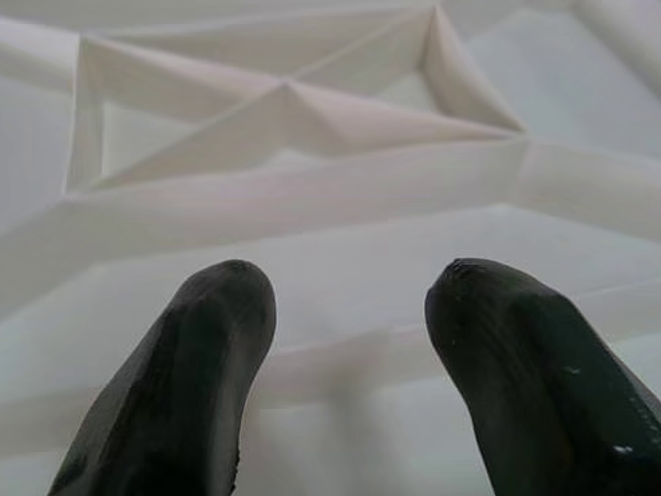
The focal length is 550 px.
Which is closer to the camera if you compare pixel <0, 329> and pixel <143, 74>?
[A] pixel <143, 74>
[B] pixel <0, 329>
B

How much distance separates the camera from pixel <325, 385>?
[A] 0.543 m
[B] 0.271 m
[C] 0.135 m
C

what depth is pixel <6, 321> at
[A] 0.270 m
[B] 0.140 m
B

